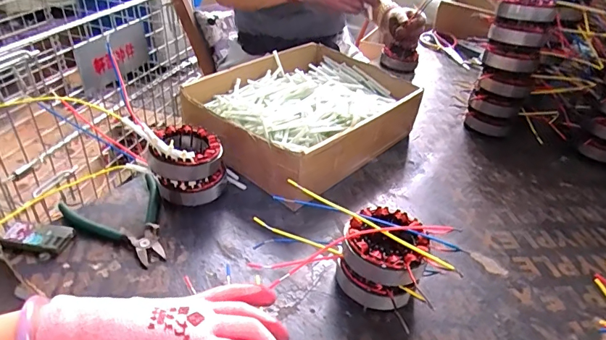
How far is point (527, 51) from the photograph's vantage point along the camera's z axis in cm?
69.1

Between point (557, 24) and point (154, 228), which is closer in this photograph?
point (154, 228)

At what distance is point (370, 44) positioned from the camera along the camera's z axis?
4.504 ft

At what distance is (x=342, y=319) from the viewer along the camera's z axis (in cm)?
42.7

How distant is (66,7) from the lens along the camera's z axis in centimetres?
160.4

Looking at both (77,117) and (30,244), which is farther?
(77,117)

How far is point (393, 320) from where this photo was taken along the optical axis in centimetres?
42.9

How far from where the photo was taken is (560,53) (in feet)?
2.211

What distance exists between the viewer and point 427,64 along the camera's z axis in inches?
40.21

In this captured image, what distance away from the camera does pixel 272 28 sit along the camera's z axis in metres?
1.044

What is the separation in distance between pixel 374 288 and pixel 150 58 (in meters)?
1.218

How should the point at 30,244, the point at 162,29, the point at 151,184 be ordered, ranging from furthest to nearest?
the point at 162,29, the point at 151,184, the point at 30,244

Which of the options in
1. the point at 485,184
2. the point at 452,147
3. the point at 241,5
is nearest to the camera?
the point at 485,184

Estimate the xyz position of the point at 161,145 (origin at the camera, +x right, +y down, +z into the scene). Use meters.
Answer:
(-0.163, -0.028, 0.482)

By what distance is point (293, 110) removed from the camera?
590 mm

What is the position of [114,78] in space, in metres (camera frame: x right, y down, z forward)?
(-0.479, -0.234, 1.070)

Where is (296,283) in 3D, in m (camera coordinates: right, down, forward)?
(-0.007, 0.124, 0.458)

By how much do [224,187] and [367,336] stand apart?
0.271m

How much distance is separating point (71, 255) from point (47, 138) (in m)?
0.655

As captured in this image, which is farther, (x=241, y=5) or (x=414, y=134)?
(x=241, y=5)

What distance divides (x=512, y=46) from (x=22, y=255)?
75.0 cm

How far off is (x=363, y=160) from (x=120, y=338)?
1.381 feet

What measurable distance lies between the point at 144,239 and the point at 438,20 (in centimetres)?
99.7
